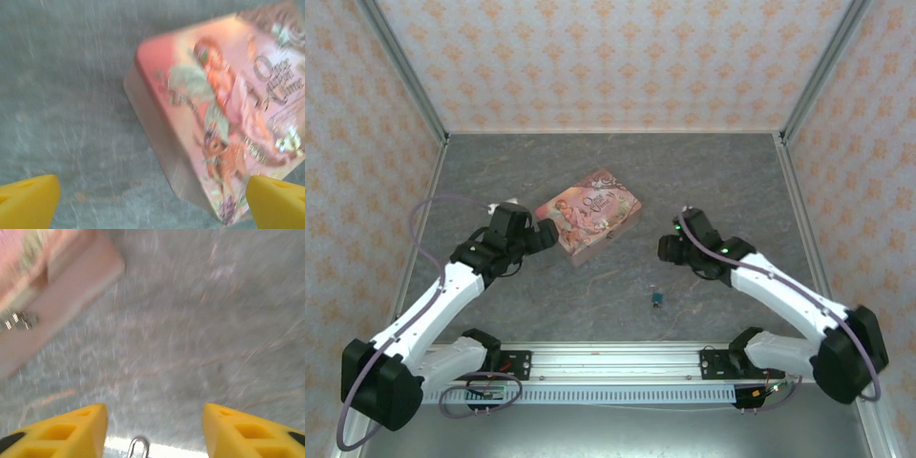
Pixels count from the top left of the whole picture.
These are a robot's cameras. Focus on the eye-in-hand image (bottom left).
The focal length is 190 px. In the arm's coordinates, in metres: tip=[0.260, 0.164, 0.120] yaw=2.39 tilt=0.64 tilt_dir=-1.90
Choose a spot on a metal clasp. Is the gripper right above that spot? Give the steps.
Metal clasp: pixel (19, 319)
Where the gripper would land: (184, 387)
Gap right in the image ≈ -0.159 m
Gap up in the image ≈ 0.069 m
Image right, in the arm's axes = (cos(yaw), sin(yaw)) = (cos(2.39), sin(2.39)) = (-0.731, 0.683)
Image up, in the arm's axes = (-sin(yaw), cos(yaw)) = (-0.683, -0.731)
Move = gap right × image right + gap up × image up = -0.159 × (-0.731, 0.683) + 0.069 × (-0.683, -0.731) = (0.069, -0.159) m
New position = tip + move = (0.260, 0.164) + (0.069, -0.159) = (0.329, 0.005) m
Distance to move = √(0.069² + (-0.159)²) = 0.173 m
Lined up (within 0.02 m)? 0.173 ≥ 0.02, so no
